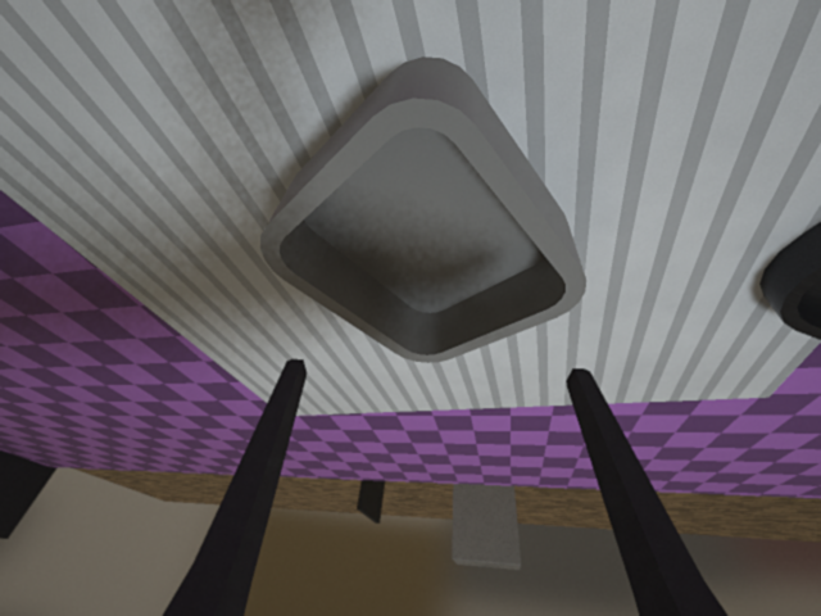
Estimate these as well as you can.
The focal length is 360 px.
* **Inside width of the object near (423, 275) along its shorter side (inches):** 4 inches
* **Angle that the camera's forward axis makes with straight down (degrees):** 50 deg
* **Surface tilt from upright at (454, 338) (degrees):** 0 deg
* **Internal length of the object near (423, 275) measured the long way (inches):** 4 inches
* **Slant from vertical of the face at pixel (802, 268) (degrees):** 1 deg
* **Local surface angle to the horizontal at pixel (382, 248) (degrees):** 0 deg
